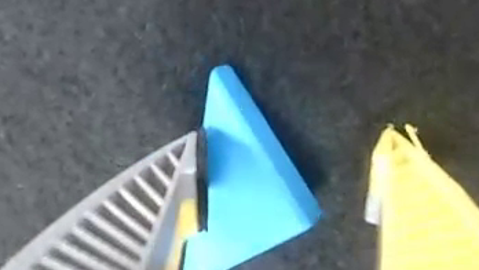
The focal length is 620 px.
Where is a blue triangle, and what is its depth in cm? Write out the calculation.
Pixel: (262, 204)
Endpoints: (207, 177), (310, 191)
Span in pixels = sqrt((310 - 207)**2 + (191 - 177)**2) = 104 px
True span ~ 1.9 cm
Depth = focal length * true span / span in pixels = 620 * 1.9 / 104 = 11.3 cm
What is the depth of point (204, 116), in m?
0.115
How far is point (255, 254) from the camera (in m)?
0.115
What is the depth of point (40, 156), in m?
0.126
